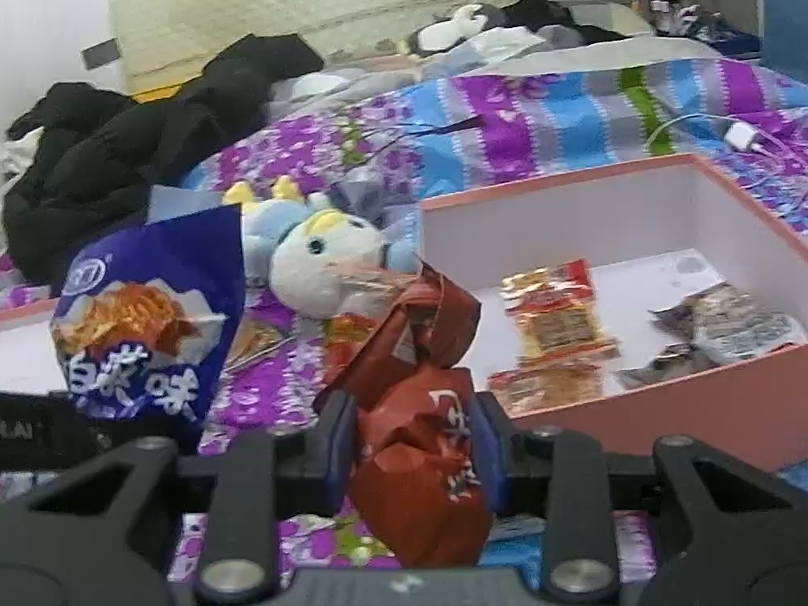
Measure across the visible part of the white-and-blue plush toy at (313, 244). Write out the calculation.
Real size ≈ 11.8 cm
Opposite edges: (282, 301), (333, 208)
Size in pixels = √((333 − 282)² + (301 − 208)²) = 106 px
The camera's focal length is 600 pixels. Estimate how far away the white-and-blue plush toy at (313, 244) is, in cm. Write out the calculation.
Distance from the camera = focal length × real size ÷ size in pixels = 600 × 11.8 ÷ 106 = 66.8 cm
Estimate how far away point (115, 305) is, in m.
0.221
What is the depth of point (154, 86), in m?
2.065
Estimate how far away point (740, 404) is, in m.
0.320
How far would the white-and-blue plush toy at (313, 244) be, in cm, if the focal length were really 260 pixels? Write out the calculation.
Distance from the camera = focal length × real size ÷ size in pixels = 260 × 11.8 ÷ 106 = 28.9 cm
